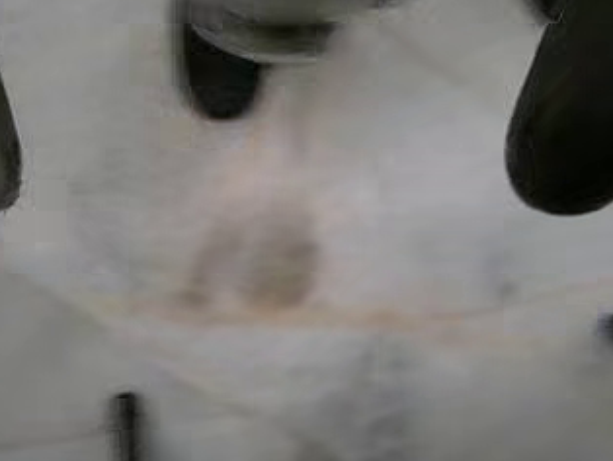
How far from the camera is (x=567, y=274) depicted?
673mm

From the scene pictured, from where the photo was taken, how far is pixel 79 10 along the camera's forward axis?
1.972 feet

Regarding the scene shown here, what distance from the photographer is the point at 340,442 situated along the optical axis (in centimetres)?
64.7

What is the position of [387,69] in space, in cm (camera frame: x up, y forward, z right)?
(13.0, 64.0, 6.5)

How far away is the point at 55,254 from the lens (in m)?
0.60

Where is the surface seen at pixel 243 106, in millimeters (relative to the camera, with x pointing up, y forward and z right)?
(97, 613, -50)

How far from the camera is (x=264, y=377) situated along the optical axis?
633 mm

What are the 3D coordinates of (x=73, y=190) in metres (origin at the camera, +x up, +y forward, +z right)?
(0.032, 0.606, -0.184)

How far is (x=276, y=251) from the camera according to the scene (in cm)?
63.2

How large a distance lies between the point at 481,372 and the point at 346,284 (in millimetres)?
139

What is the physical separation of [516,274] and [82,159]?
0.37m

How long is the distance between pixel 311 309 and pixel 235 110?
171mm

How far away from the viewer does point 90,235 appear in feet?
2.00

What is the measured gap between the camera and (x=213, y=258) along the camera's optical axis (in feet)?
2.05

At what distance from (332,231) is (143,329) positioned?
17.2 centimetres

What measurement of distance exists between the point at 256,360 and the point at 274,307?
0.149 feet

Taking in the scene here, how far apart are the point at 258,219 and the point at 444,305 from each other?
171 mm

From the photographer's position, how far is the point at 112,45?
0.61m
